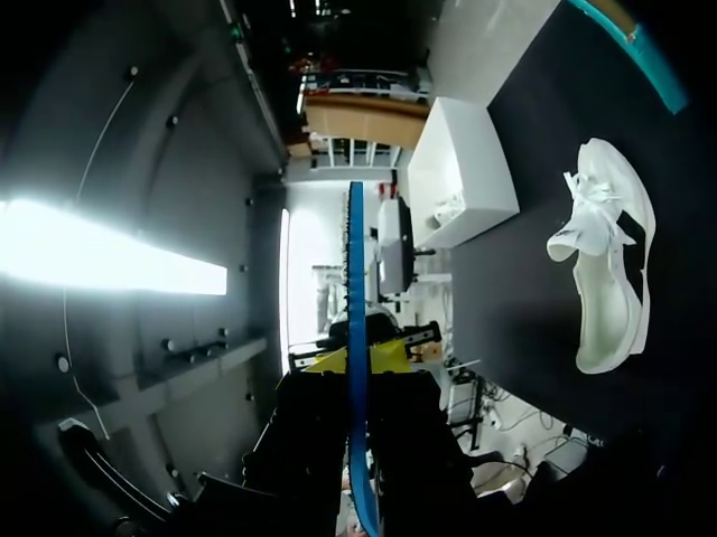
- How far back from the lens is the open white shoebox at (x=459, y=168)?
- 1.3 feet
- Say whether the surface at (x=252, y=341) sits closer to the lens than the surface at (x=206, y=418) does. Write 1 for yes and 0 for no.
- 0
- quick q: the surface at (x=303, y=214) under 9 feet from the cam? Write 1 for yes and 0 for no.
- 0
- In terms of distance to the camera, which is greater: the surface at (x=303, y=107) or the surface at (x=483, y=176)?
- the surface at (x=303, y=107)
- i need the depth for the surface at (x=207, y=194)
- 10.0 feet
- Does the gap between the lens and the surface at (x=241, y=317) exceed 5 feet? Write 1 for yes and 0 for no.
- 1
